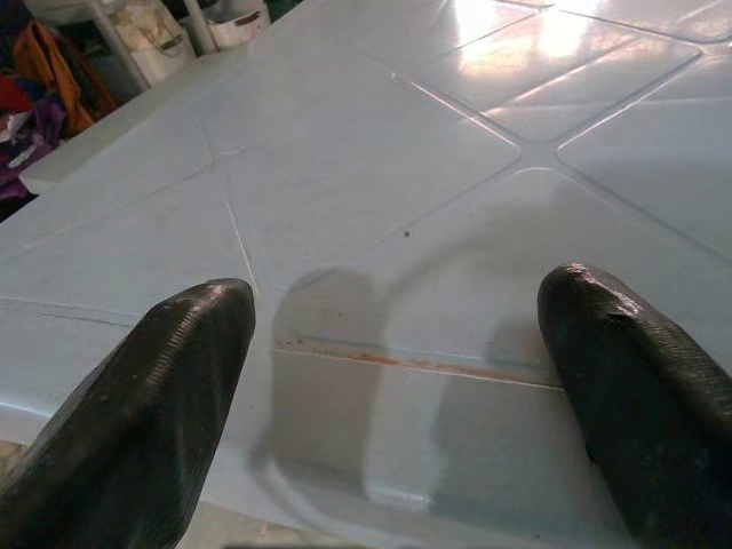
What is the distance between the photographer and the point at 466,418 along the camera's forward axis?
0.317 ft

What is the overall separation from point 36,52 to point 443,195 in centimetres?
125.9

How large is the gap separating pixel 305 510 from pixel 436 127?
0.145 meters

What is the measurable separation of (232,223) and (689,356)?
154mm

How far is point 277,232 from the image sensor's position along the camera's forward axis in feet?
0.559

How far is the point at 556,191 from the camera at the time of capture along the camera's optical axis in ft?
0.467

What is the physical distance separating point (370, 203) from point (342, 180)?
0.080 feet

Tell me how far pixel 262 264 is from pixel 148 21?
129.2cm

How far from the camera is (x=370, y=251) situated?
14.6 centimetres

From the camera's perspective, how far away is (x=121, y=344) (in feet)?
0.249

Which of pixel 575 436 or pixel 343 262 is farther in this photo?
pixel 343 262

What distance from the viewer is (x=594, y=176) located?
0.146 meters

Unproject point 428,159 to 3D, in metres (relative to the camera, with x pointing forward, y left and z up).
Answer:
(0.172, -0.021, 0.041)

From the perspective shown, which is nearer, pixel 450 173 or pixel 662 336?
pixel 662 336

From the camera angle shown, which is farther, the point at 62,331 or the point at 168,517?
the point at 62,331

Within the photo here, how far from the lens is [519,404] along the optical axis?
0.095 metres

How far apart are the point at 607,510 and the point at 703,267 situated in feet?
0.218

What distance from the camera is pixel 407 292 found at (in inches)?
5.01

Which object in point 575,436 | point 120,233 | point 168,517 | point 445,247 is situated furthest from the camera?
point 120,233

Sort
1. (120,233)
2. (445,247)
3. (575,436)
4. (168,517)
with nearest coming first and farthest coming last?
(168,517), (575,436), (445,247), (120,233)

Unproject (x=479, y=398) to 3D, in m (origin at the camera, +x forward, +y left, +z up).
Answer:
(0.099, -0.023, -0.027)

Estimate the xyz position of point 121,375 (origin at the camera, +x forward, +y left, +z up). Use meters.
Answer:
(0.064, 0.034, -0.014)

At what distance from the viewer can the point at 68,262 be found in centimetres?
18.7
